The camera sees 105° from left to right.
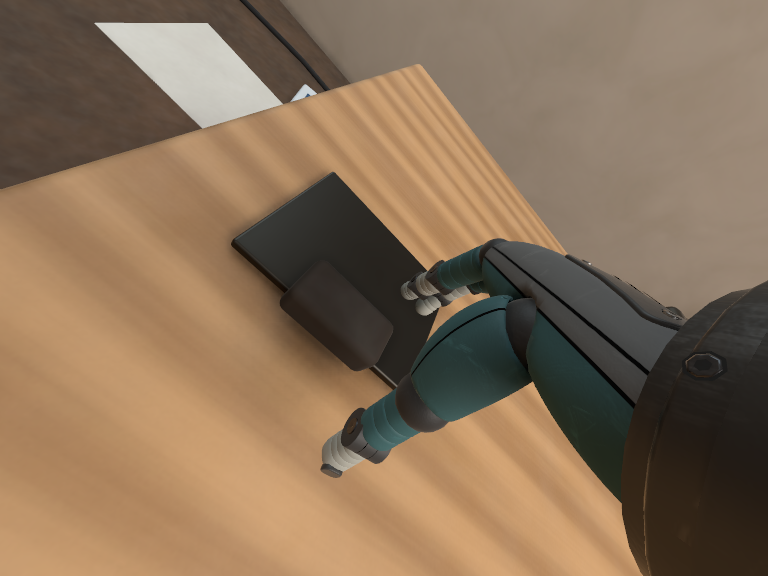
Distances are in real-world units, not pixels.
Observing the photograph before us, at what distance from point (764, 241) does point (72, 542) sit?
104.25 inches

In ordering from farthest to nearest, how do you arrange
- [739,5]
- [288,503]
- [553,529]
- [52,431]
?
[739,5]
[553,529]
[288,503]
[52,431]

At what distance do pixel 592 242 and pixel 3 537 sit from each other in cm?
240.2

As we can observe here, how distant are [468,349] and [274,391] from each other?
113 mm

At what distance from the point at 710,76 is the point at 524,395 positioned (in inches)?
77.70

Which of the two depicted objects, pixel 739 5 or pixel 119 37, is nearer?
pixel 119 37

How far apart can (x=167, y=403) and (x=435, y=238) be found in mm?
250

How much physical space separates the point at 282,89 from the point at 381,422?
5.872 feet

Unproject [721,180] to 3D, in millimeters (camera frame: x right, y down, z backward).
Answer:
(1725, -549, -1521)

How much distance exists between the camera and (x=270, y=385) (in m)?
0.15

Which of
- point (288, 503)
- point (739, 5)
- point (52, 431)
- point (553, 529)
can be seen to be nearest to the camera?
point (52, 431)

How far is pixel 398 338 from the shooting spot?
0.21 meters

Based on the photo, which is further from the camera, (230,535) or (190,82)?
(190,82)

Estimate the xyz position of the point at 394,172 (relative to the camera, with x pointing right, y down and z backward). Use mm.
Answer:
(11, -119, -306)

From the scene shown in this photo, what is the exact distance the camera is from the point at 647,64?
4.513 ft

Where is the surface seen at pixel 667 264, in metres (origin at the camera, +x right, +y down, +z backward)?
(1.767, -0.146, -1.856)

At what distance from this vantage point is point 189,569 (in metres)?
0.11

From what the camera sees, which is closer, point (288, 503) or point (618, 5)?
point (288, 503)

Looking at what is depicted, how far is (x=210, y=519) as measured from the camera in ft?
0.38

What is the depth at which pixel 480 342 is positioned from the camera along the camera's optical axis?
0.244 feet

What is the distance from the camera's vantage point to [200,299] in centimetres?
14.6

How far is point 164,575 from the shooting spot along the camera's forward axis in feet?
0.34

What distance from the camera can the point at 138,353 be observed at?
0.12 metres
